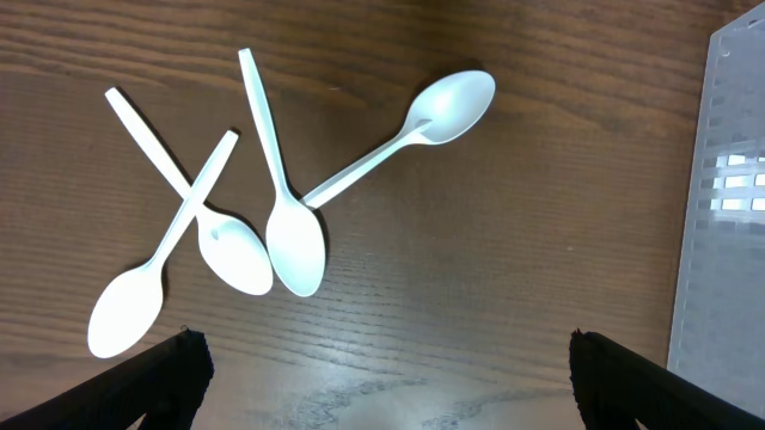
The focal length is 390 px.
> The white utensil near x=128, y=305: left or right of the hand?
Left.
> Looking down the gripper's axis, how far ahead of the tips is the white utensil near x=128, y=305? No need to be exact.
Close to 5 inches.
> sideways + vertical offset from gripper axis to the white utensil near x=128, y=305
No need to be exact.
Go 7 inches to the left and 4 inches down.
